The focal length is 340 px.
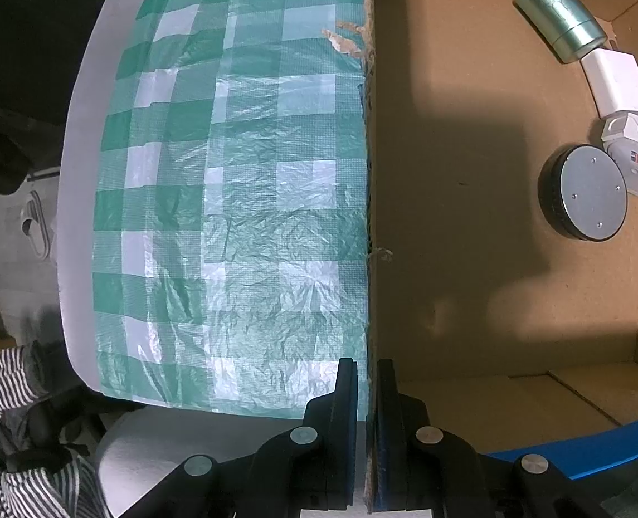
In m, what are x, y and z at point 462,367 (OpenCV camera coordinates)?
(0.089, 0.068, 0.193)

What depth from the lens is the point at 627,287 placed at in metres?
0.175

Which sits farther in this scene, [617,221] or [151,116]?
[151,116]

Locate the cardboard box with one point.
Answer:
(475, 172)

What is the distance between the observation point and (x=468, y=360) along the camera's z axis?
7.56 inches

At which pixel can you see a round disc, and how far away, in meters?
(587, 191), 0.152 meters

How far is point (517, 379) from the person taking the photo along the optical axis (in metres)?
0.180

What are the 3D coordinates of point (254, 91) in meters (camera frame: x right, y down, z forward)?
(-0.044, -0.109, 0.201)

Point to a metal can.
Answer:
[559, 16]

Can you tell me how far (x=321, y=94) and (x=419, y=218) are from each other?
0.098 m

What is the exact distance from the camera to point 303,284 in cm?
20.2

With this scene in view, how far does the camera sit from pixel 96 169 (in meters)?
0.216

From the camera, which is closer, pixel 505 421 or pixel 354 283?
pixel 505 421

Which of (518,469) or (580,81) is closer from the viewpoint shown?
(518,469)

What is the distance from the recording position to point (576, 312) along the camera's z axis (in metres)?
0.182

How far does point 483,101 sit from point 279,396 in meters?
0.232

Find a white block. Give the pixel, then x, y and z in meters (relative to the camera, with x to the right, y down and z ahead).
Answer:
(620, 83), at (0.204, -0.131, 0.144)

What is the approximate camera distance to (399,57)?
0.188m

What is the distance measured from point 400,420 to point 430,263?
0.125 metres

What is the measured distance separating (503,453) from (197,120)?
0.249m

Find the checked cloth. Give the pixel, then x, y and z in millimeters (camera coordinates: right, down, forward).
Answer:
(230, 183), at (-56, -47, 205)

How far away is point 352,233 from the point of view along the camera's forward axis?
0.198 meters
